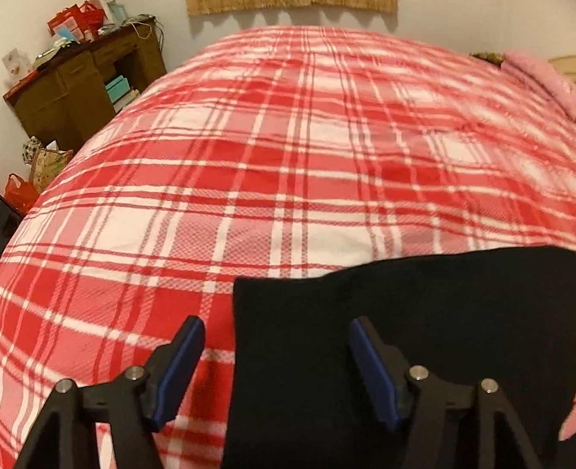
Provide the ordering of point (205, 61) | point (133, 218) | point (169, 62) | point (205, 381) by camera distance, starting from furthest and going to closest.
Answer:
point (169, 62) → point (205, 61) → point (133, 218) → point (205, 381)

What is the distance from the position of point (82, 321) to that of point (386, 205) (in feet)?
0.79

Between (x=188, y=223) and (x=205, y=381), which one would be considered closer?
(x=205, y=381)

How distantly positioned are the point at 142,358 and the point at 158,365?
63 millimetres

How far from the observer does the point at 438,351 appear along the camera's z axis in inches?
4.76

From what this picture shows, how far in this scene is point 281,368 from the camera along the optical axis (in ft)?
0.37

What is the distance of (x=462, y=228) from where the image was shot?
19.3 centimetres

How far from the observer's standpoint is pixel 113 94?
126.1cm

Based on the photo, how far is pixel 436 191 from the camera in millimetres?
220

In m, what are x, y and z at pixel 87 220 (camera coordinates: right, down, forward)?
(-0.173, -0.015, 0.179)

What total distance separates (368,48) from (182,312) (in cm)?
79.9

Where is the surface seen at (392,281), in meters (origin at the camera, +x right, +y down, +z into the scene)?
(0.064, 0.027, 0.150)

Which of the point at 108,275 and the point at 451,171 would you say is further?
the point at 451,171

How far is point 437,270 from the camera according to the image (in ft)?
0.51

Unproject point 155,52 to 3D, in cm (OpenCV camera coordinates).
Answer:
(-100.5, -145.3, 151.1)

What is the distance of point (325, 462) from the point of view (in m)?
0.08

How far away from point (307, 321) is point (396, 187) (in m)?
0.15

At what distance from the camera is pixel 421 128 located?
0.29 metres

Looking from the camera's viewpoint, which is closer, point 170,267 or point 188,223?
point 170,267

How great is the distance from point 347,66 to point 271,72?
171mm

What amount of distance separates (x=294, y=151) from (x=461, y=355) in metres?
0.22

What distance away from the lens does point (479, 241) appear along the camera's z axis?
18.5 centimetres

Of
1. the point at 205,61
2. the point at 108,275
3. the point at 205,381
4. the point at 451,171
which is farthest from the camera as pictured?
the point at 205,61
